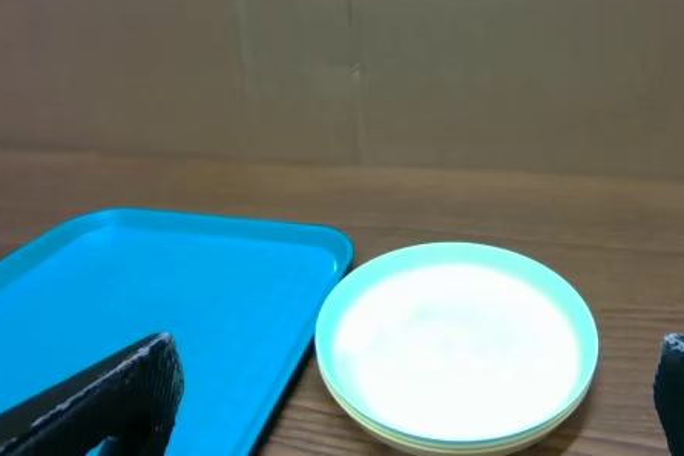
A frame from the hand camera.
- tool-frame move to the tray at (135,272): Left 249 mm, then down 186 mm, then forward 289 mm.
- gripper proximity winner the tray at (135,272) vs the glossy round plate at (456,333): The glossy round plate.
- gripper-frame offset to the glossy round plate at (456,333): Right 27 mm, then down 173 mm, then forward 201 mm.
